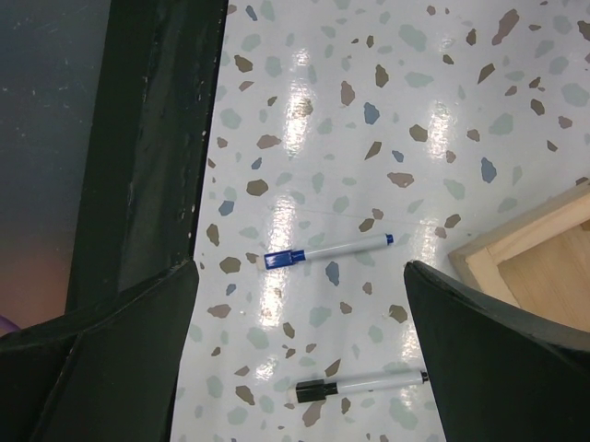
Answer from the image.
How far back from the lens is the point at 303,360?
30.1 centimeters
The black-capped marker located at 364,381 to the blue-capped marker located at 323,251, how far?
11.0 centimeters
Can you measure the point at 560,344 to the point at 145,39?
37.7 centimeters
